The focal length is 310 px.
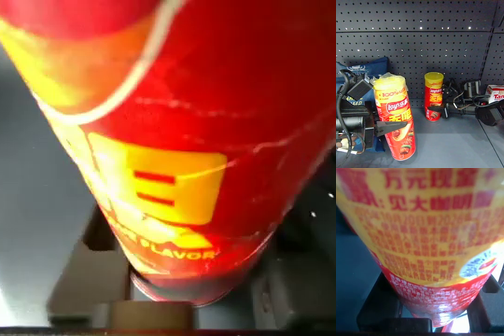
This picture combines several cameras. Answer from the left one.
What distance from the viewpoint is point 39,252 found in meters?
0.18

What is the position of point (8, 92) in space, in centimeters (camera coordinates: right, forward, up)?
(-12.7, 24.1, 6.0)

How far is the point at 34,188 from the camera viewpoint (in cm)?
19.7

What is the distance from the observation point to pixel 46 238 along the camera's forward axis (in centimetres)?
18.1

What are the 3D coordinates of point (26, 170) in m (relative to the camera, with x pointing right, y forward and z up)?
(-0.096, 0.205, -0.002)

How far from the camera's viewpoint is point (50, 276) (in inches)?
6.67

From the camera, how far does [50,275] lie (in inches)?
6.68

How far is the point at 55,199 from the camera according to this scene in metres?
0.19

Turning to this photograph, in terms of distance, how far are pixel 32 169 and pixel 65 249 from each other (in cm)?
6.3

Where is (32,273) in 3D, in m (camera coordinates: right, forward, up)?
(-0.077, 0.171, -0.059)

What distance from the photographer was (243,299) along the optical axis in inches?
6.19

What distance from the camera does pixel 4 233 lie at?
0.18m

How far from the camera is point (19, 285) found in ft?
0.55
